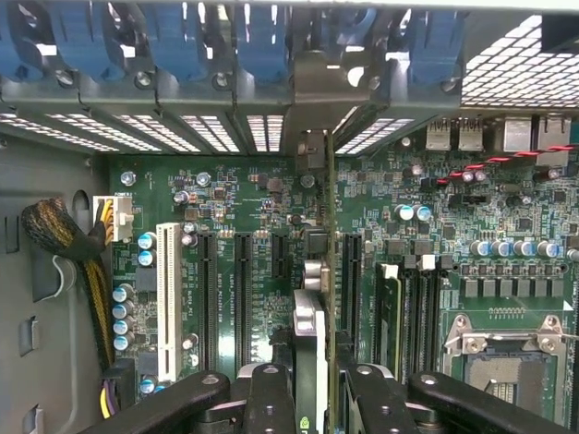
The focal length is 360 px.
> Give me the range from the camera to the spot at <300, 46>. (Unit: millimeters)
96 millimeters
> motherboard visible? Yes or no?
Yes
